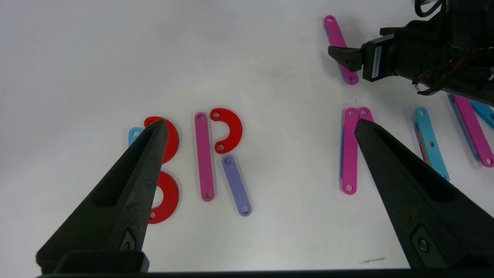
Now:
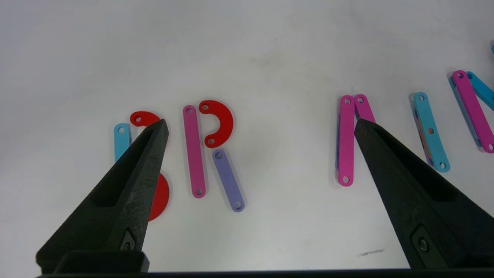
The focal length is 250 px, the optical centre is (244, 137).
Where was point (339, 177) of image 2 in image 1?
[343, 186]
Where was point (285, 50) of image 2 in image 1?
[293, 64]
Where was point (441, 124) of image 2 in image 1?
[441, 138]
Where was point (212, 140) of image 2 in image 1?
[222, 146]
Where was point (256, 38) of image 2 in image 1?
[266, 51]
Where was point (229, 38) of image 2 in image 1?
[240, 50]
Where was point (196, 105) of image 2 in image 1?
[207, 113]
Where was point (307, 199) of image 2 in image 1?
[311, 206]
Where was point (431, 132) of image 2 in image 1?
[432, 145]
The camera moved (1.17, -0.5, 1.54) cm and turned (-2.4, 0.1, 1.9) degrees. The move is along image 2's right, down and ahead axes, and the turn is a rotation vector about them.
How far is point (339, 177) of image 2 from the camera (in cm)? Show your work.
In image 1: (343, 186)
Lens distortion: small
Corrected for the turn = (343, 186) rotated by (2.4, -0.1, -1.9) degrees = (343, 172)
Shift in y = 172 - 177 = -5 px, too small to triangulate
Depth by eye: about 33.6 cm
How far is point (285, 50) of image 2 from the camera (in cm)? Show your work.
In image 1: (293, 64)
Lens distortion: small
Corrected for the turn = (293, 64) rotated by (2.4, -0.1, -1.9) degrees = (291, 51)
Shift in x = 291 - 285 = 6 px, too small to triangulate
Depth by eye: about 38.8 cm
